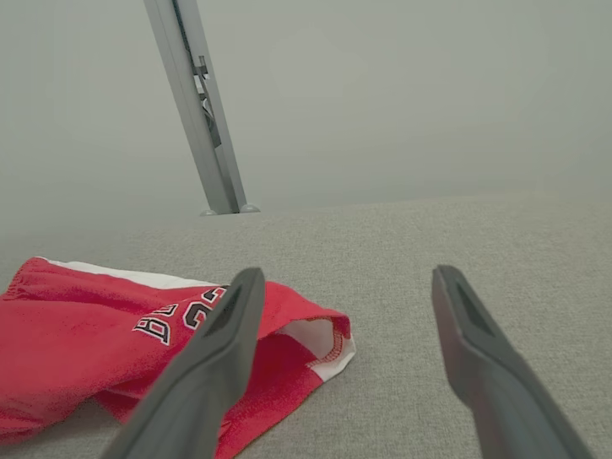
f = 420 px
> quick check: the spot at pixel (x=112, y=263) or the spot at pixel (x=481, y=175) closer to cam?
The spot at pixel (x=112, y=263), I think.
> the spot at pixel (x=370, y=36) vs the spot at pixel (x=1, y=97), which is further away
My answer is the spot at pixel (x=1, y=97).
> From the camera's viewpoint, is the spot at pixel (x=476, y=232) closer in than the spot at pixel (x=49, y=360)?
No
